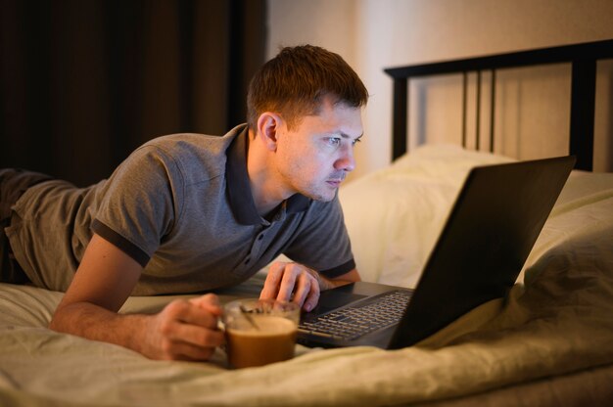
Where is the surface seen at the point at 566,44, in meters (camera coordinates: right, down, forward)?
(0.79, -0.49, 1.97)

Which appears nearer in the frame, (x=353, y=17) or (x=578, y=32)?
(x=578, y=32)

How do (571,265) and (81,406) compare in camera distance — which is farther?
(571,265)

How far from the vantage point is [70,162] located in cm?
235

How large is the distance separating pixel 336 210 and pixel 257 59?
4.61ft

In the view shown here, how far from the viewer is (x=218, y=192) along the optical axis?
1270 mm

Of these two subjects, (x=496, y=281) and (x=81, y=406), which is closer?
(x=81, y=406)

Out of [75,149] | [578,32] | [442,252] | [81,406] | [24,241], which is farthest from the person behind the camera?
[75,149]

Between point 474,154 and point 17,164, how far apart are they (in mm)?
1562

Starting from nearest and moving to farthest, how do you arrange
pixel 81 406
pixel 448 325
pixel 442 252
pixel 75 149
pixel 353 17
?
1. pixel 81 406
2. pixel 442 252
3. pixel 448 325
4. pixel 75 149
5. pixel 353 17

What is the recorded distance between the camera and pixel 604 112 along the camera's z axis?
1.91 m

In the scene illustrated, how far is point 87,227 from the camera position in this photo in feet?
4.71

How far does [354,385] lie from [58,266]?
0.97 metres

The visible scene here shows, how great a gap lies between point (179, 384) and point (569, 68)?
1.69 metres

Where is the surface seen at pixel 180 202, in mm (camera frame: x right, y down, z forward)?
(-237, -3, 1210)

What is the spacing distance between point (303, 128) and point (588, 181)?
727 mm

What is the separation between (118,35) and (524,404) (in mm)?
2117

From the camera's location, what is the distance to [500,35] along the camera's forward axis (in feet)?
7.16

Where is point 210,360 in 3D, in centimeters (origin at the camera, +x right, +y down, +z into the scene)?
(-14, 22, 90)

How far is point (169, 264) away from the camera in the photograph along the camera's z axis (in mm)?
1370

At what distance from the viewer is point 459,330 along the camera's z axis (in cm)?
104

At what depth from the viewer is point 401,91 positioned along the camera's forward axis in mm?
2494

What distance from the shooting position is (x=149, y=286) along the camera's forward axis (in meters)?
1.44
